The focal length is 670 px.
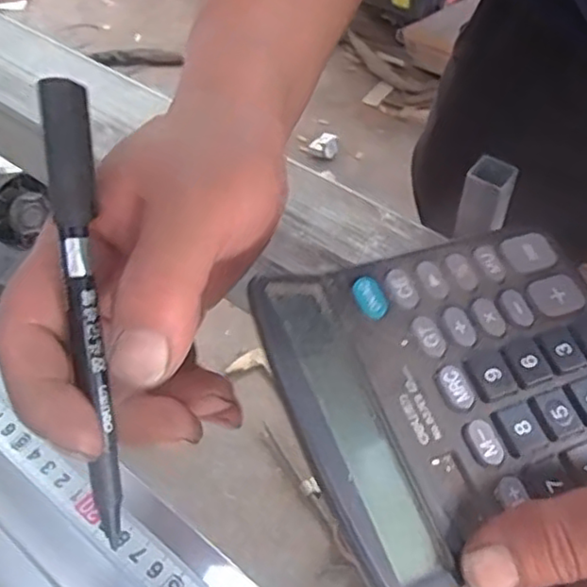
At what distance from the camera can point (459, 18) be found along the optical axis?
199.3cm

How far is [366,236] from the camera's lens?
14.71 inches

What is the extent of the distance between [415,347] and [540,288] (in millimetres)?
64

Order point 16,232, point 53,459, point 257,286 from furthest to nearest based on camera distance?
point 16,232 → point 53,459 → point 257,286

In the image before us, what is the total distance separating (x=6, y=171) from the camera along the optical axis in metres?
1.11

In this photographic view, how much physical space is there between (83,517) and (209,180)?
0.507 ft

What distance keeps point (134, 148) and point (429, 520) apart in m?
0.15

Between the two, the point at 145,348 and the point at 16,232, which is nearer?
the point at 145,348

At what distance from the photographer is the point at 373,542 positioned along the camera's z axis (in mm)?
187

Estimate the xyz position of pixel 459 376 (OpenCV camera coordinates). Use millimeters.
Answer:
(59, 29, 233)

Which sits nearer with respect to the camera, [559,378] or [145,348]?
[145,348]

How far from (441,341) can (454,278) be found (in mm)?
30

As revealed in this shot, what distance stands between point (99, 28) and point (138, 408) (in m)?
2.32

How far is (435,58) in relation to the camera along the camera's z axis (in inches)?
75.04

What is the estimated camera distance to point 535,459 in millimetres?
224

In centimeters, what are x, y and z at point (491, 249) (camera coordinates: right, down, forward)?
(8.0, -1.8, 26.8)

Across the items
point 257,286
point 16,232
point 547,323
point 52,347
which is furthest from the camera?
point 16,232

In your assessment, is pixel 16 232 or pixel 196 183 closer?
pixel 196 183

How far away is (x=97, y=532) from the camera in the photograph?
27.0 cm

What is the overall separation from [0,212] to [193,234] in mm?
1040

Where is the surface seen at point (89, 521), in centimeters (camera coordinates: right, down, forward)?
(-8.3, 9.3, 27.4)

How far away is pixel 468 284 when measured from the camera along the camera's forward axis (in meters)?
0.26

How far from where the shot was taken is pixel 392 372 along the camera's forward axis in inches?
9.07
